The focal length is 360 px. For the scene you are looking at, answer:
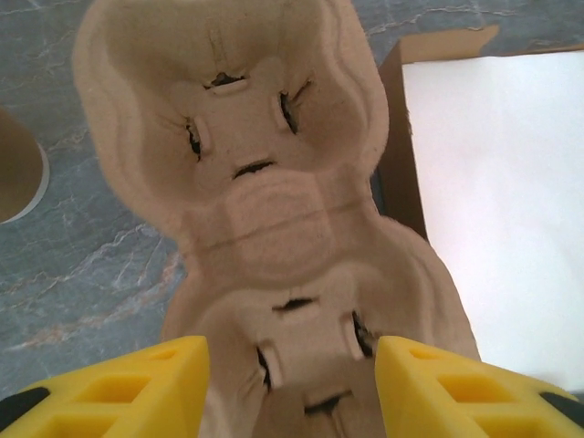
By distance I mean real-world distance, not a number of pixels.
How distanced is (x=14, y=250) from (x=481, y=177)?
0.279m

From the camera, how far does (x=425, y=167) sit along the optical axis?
8.07 inches

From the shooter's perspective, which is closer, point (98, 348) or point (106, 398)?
point (106, 398)

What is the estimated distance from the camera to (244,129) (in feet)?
0.557

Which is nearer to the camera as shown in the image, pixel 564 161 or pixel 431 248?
pixel 431 248

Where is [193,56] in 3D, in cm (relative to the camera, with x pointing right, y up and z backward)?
(-4.1, 7.2, -15.6)

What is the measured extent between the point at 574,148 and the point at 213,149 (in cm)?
21.7

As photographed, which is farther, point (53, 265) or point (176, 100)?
point (53, 265)

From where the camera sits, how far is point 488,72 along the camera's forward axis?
218mm

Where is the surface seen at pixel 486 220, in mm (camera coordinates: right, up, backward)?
(115, 0, -205)

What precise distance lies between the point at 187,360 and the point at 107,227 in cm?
16.9

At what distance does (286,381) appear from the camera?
156 mm

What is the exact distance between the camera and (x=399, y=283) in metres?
0.132

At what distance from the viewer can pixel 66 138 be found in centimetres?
22.1

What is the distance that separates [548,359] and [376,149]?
0.559 feet

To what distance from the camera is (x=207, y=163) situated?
16.8 cm

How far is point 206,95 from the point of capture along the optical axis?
0.171m

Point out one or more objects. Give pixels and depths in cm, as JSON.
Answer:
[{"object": "carrier", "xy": [275, 182], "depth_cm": 12.5}]
